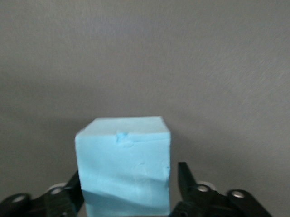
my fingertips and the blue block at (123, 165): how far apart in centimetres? roughly 5.4 cm
